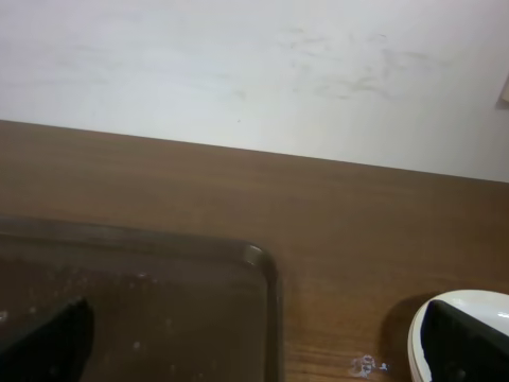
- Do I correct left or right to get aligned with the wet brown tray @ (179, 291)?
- left
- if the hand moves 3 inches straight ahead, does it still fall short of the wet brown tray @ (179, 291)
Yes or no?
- yes
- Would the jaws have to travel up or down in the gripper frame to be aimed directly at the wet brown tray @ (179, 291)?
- down
